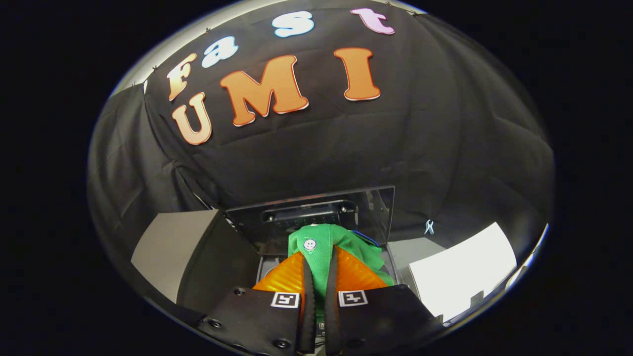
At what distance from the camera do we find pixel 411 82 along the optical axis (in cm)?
52.2

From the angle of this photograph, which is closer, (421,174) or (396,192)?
(421,174)

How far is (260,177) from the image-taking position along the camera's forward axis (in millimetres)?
915

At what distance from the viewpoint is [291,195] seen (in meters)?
0.998

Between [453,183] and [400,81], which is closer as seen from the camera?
[400,81]

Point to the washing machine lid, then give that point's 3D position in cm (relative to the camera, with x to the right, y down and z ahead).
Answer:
(316,215), at (-0.8, 7.3, 33.1)

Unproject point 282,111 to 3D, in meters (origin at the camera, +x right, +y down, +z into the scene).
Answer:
(-0.176, -0.389, 0.669)

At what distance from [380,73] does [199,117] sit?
0.968 metres

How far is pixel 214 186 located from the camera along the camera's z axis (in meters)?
1.048

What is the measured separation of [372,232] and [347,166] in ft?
1.741

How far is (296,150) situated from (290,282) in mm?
771

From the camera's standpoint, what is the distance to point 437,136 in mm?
677

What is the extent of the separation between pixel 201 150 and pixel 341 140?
853 millimetres

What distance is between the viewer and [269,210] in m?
0.351

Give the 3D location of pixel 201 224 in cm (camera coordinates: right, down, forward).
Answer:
(-29.2, 11.1, 30.9)

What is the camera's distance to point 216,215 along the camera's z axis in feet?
1.126

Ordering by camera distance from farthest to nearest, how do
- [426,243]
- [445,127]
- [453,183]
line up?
[426,243] > [453,183] > [445,127]

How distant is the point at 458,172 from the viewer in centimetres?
72.1

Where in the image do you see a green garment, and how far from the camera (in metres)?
(321,247), 0.124 metres
